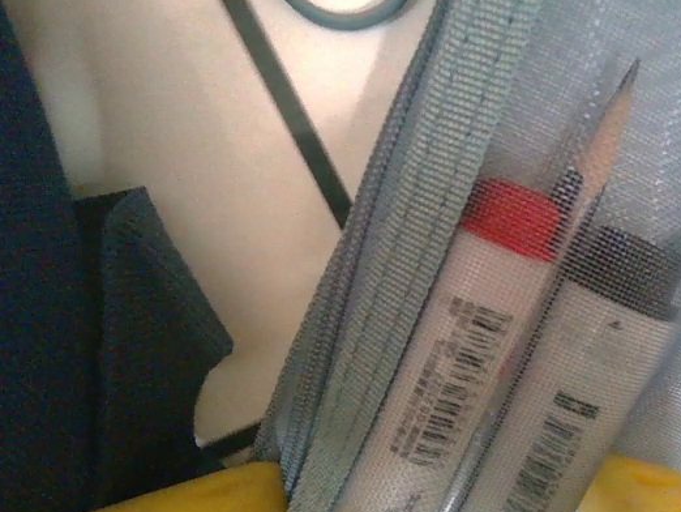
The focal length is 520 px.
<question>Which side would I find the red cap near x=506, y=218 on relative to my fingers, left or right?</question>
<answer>right</answer>
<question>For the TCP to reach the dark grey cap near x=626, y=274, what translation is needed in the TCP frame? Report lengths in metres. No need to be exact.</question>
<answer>0.03 right / 0.04 up / 0.00 back</answer>
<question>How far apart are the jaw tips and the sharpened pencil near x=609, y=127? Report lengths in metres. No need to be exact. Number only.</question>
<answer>0.07</answer>
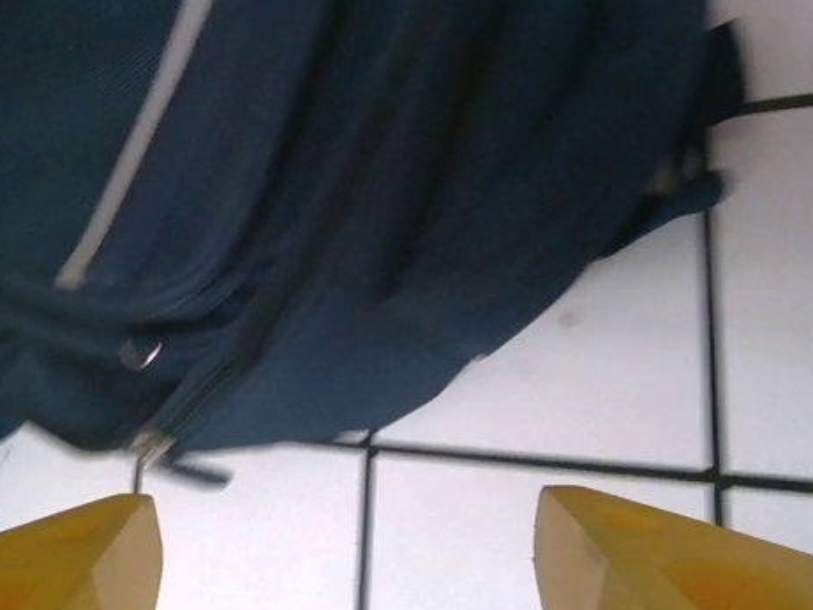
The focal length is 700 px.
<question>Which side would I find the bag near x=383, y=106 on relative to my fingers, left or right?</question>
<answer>right</answer>
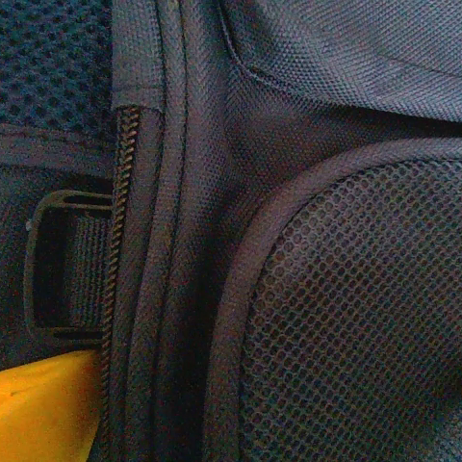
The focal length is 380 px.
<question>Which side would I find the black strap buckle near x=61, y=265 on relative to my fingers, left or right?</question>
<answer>left</answer>
